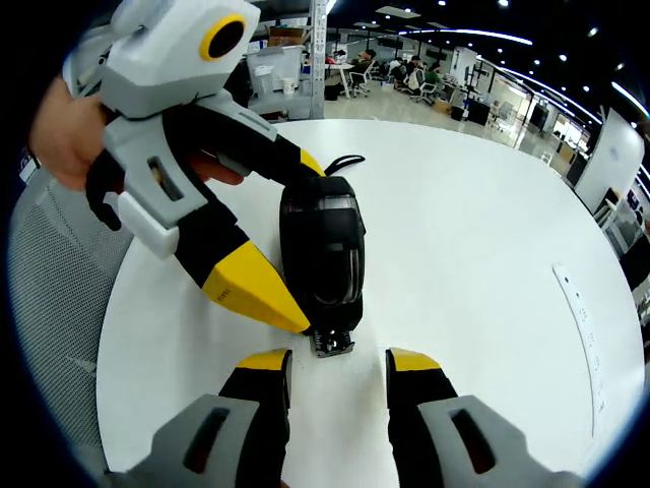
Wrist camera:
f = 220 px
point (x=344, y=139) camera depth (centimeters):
35.4
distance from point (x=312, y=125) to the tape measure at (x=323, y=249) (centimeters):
40.0
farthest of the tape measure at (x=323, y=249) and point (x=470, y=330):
point (x=470, y=330)
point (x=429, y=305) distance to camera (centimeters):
16.3
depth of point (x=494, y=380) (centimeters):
11.6
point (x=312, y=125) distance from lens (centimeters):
40.4
